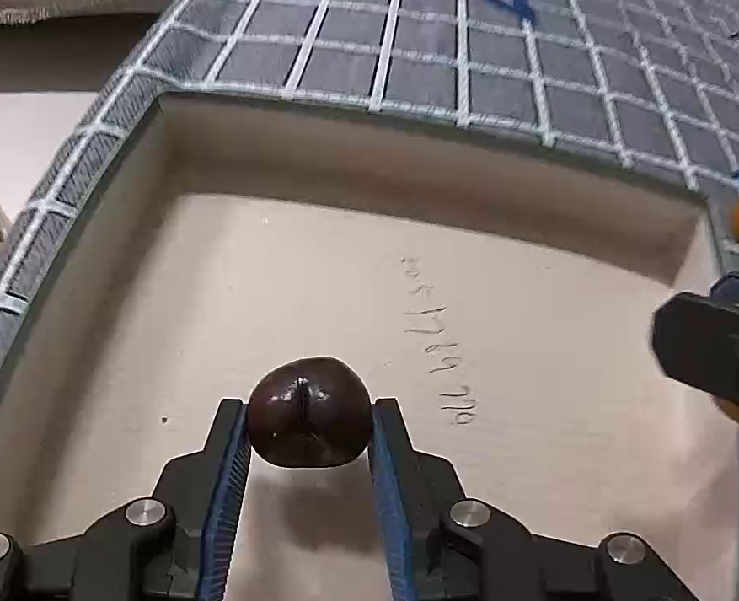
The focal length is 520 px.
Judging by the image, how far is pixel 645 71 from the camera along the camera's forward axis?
257mm

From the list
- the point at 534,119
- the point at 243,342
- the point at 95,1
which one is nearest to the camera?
the point at 243,342

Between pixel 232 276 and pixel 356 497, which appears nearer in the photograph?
pixel 356 497

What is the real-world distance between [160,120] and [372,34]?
13.4 cm

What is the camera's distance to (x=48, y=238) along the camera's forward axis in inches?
6.39

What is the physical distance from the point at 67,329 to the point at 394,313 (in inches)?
3.91

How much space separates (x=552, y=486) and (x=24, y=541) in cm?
15.5

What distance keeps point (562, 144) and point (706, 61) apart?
0.616 feet

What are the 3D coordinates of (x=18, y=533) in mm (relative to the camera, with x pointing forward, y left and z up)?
(111, 97, -68)

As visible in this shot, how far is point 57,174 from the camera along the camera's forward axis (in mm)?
177

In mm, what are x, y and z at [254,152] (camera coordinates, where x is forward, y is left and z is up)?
(182, 42, 54)

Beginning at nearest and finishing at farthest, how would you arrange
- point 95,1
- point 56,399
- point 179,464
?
1. point 179,464
2. point 56,399
3. point 95,1

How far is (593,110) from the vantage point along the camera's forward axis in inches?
9.07

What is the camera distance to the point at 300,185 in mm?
185

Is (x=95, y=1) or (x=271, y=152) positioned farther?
(x=95, y=1)

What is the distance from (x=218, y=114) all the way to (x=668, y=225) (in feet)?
0.56

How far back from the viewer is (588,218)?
0.18m

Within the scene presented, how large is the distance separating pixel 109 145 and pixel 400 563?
18.9 centimetres

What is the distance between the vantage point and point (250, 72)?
0.22 meters

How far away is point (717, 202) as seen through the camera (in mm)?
209

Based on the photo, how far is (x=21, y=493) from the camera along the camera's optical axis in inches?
4.45

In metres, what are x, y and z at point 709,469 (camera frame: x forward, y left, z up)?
(0.140, -0.115, -0.056)

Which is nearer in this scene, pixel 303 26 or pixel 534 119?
pixel 534 119
